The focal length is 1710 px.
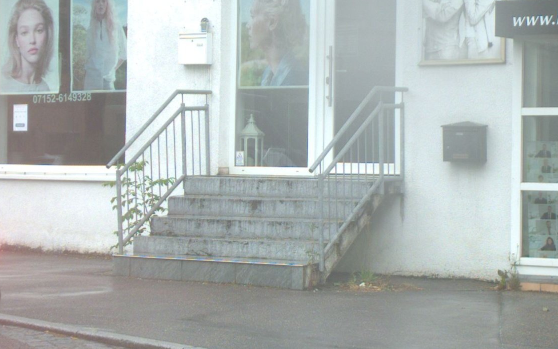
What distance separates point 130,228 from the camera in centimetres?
1830

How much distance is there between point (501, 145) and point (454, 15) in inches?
52.1

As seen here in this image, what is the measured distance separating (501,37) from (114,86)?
15.6 feet

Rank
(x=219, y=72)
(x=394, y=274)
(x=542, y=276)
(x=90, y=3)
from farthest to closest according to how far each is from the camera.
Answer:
(x=90, y=3)
(x=219, y=72)
(x=394, y=274)
(x=542, y=276)

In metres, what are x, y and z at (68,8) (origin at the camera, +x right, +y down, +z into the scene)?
(-2.36, -1.85, 19.15)

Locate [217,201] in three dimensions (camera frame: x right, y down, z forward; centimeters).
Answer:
(-60, 26, 1667)

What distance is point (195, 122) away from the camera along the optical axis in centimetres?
1783

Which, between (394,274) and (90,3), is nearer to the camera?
(394,274)

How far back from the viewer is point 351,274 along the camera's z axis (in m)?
16.8

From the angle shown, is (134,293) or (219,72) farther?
(219,72)

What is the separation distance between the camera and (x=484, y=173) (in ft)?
52.7

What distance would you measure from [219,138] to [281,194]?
141 cm

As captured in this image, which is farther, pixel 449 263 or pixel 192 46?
pixel 192 46

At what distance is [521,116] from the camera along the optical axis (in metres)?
15.9

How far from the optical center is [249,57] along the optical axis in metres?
17.7

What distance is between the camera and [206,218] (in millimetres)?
16626

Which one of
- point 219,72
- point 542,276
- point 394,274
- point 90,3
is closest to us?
point 542,276

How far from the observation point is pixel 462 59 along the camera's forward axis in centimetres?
1614

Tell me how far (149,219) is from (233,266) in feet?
9.39

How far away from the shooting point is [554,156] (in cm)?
1553

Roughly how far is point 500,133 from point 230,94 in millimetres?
3126

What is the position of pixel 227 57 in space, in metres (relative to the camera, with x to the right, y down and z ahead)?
(-0.54, -1.20, 17.66)

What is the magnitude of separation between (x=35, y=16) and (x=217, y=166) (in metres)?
3.27
